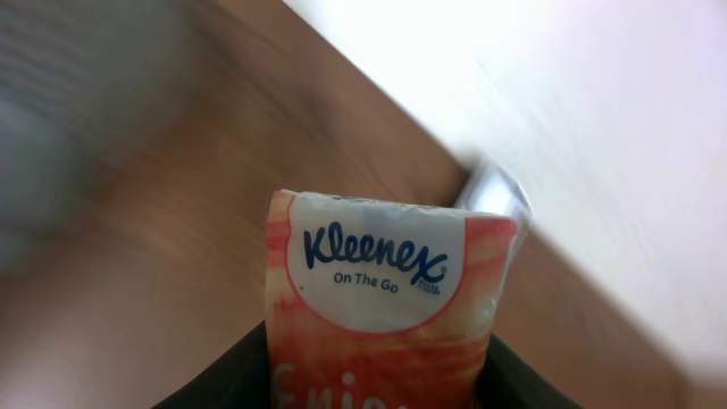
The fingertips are 32.4 centimeters off the tabletop.
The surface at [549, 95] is 18.2 centimeters above the tabletop.
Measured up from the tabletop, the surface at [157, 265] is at 0.0 centimeters.
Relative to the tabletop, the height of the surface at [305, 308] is 33.8 centimeters.
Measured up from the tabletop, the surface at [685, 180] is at 23.9 centimeters.
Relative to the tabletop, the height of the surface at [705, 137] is 28.1 centimeters.
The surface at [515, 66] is 17.4 centimeters above the tabletop.
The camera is 41.1 centimeters above the tabletop.
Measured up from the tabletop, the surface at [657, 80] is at 27.7 centimeters.
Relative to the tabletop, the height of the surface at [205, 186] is 0.0 centimeters.
